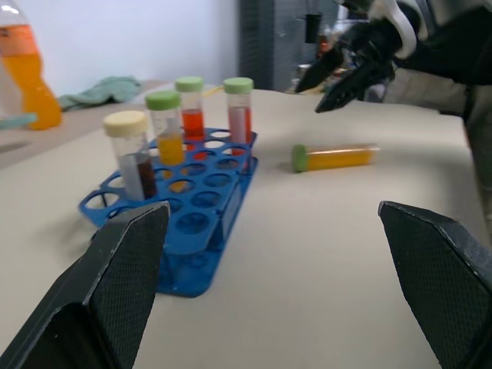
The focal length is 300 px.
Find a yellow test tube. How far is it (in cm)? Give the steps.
Pixel: (308, 159)
Edge pixels: (292, 158), (373, 157)
Size in pixels = √((373 − 292)² + (158 − 157)²) = 81 px
Actual size ≈ 11.5 cm
Distance = focal length × actual size / size in pixels = 300 × 11.5 / 81 = 42.6 cm
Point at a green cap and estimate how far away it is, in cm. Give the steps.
Pixel: (236, 86)
Edge pixels: (224, 86), (253, 86)
Size in pixels = 253 − 224 = 29 px
Actual size ≈ 3.5 cm
Distance = focal length × actual size / size in pixels = 300 × 3.5 / 29 = 36.2 cm
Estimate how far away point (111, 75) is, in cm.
80.9
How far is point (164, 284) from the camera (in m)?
0.238
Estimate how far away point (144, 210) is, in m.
0.087
